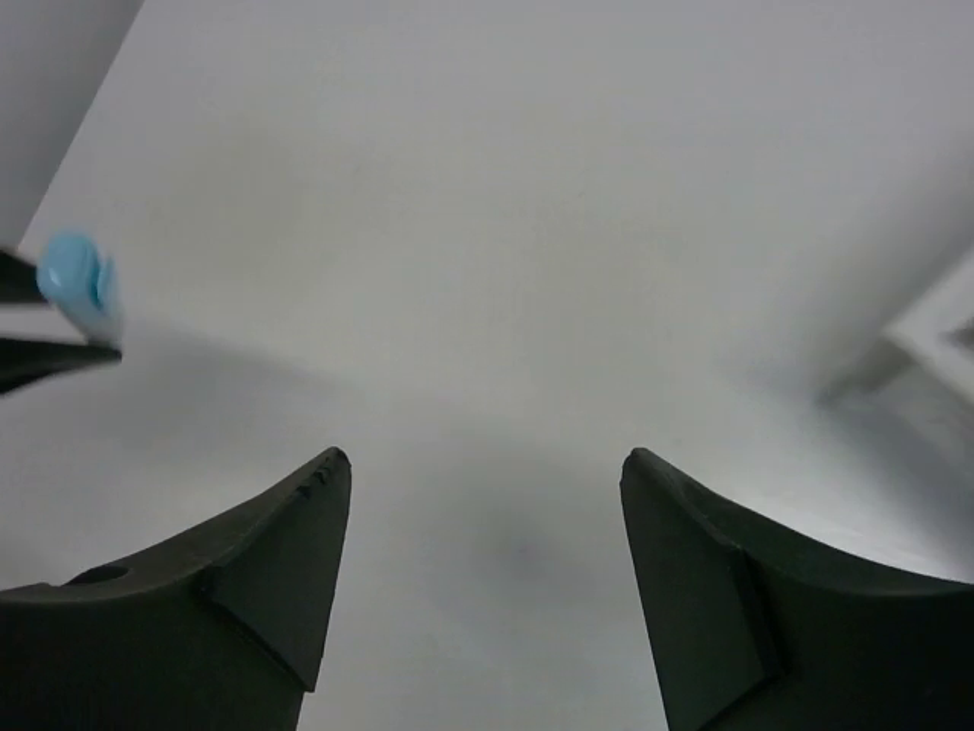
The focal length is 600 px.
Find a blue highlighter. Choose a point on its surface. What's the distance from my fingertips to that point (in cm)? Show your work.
Where the fingertips would meet: at (486, 463), depth ≈ 14.9 cm
Blue highlighter: at (76, 280), depth ≈ 19.6 cm
Forward = object depth - fingertip depth = 19.6 - 14.9 = 4.7 cm
Right of the fingertips ≈ -13.6 cm
Down from the fingertips ≈ -5.3 cm
Straight-line distance = sqrt(forward^2 + right^2 + down^2) = sqrt(4.7^2 + (-13.6)^2 + (-5.3)^2) = 15.3 cm
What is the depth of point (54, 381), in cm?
51.4
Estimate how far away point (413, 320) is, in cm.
42.1
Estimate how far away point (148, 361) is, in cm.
48.7
